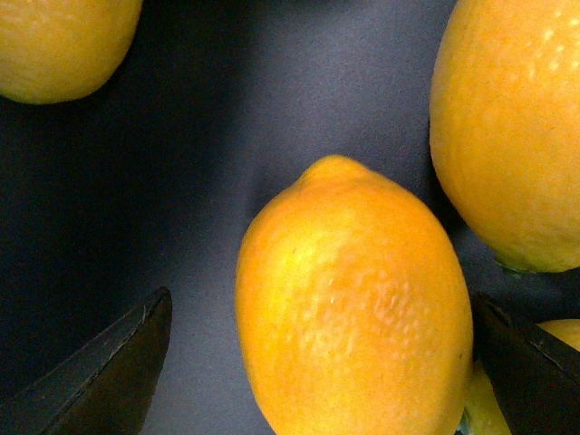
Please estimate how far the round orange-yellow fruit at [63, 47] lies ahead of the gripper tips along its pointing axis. The approach-axis offset between the TCP and the round orange-yellow fruit at [63, 47] is 4.1 cm.
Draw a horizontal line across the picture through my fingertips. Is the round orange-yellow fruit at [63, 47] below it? No.
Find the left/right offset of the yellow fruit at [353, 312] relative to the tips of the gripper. The lateral offset of the yellow fruit at [353, 312] from the gripper fingertips is 0.5 cm right.
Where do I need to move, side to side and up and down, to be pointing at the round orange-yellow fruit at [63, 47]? Relative to where the gripper currently aims, the round orange-yellow fruit at [63, 47] lies 7.5 cm left and 6.2 cm up.
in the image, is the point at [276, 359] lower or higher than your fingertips In the image, the point at [276, 359] appears lower than the fingertips.
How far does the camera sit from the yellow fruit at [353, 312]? The yellow fruit at [353, 312] sits 7.2 cm from the camera.
